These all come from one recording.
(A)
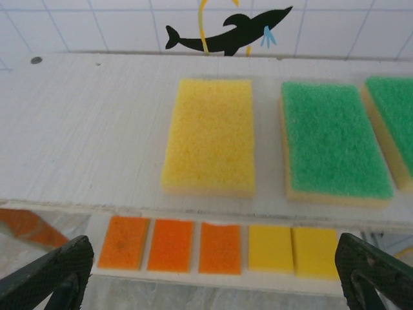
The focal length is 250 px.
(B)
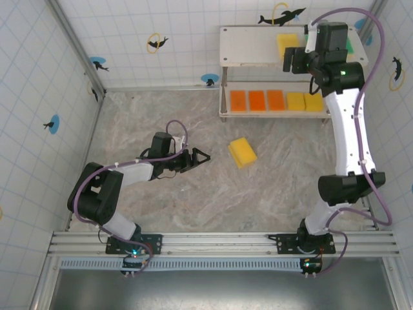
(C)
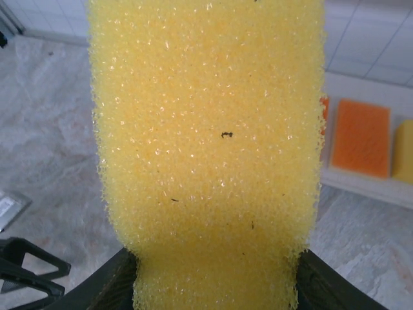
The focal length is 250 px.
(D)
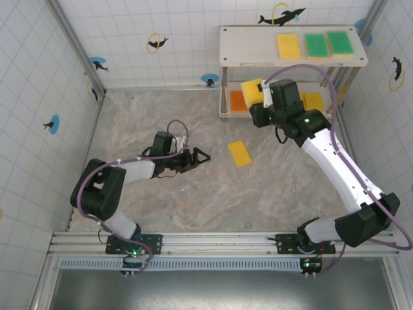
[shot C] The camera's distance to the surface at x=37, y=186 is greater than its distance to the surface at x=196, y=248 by 36.9 cm.
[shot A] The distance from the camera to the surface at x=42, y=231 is 31.9 cm.
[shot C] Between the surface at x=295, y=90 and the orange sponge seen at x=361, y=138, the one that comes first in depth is the surface at x=295, y=90.
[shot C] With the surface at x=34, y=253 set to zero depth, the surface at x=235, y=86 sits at -26.0 cm.
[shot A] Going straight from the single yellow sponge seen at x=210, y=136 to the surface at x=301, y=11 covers 24.8 cm.
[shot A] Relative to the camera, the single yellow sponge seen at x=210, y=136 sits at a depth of 19.7 cm.
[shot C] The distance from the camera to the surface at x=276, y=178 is 7.4 cm.
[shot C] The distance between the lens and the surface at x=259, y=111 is 7.3 cm.
